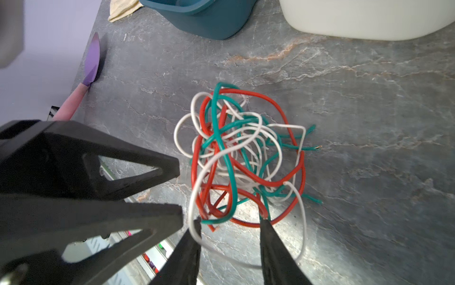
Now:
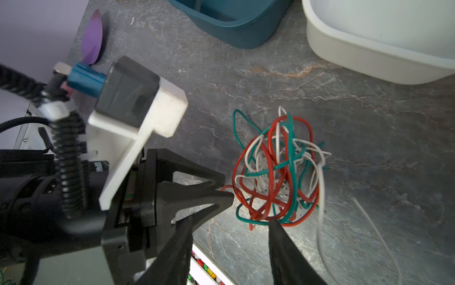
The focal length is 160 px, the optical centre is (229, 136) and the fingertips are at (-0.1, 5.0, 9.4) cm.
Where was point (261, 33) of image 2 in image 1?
[231, 17]
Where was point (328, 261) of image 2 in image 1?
[336, 277]
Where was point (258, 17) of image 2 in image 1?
out of view
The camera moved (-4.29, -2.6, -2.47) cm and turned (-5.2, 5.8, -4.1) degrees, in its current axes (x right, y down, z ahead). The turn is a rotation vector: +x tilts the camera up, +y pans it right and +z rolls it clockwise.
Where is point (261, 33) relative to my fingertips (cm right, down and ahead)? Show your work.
In image 1: (231, 17)
Lens distortion: small
Corrected for the turn = (231, 17) rotated by (5.2, -5.8, 4.1) degrees = (224, -8)
Shift in y = -8 - 33 = -41 px
Pixels from centre = -8 - 136 = -144 px
Depth = (focal length * move down - pixels from centre * move ahead) / shift = (160 * (-2.6) - (-144) * (-2.47)) / (-41) = (-416 - 355.68) / (-41) = -771.68 / (-41) = 18.8 cm
Right of the camera ~ 3.6 cm
Down from the camera ~ -11.4 cm
Offset = (right, down, depth) - fingertips = (3.6, -11.4, 18.8) - (-0.1, 5.0, 9.4) = (3.7, -16.4, 9.4) cm
Between the fingers? no
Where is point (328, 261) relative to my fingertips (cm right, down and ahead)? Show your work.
In image 1: (336, 277)
Lens distortion: small
Corrected for the turn = (336, 277) rotated by (5.2, -5.8, 4.1) degrees = (299, 252)
Shift in x = 299 - 328 = -29 px
Pixels from centre = 299 - 229 = 70 px
Depth = (focal length * move right - pixels from centre * move ahead) / shift = (160 * (-4.29) - 70 * (-2.47)) / (-29) = (-686.4 - (-172.9)) / (-29) = -513.5 / (-29) = 17.7 cm
Right of the camera ~ 10.9 cm
Down from the camera ~ 13.0 cm
Offset = (right, down, depth) - fingertips = (10.9, 13.0, 17.7) - (-0.1, 5.0, 9.4) = (11.0, 8.0, 8.3) cm
Between the fingers? no
